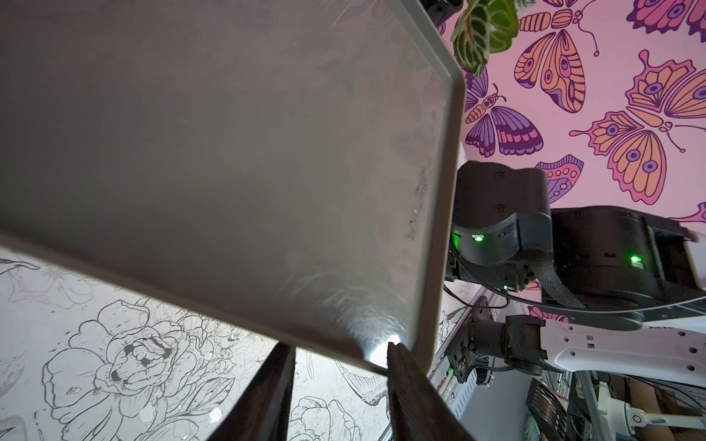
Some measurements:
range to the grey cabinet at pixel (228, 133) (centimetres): 9
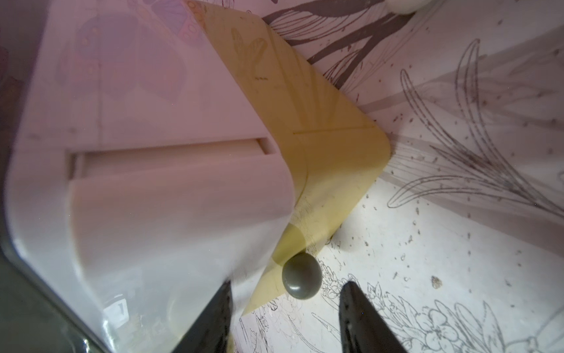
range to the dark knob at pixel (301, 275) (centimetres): 15
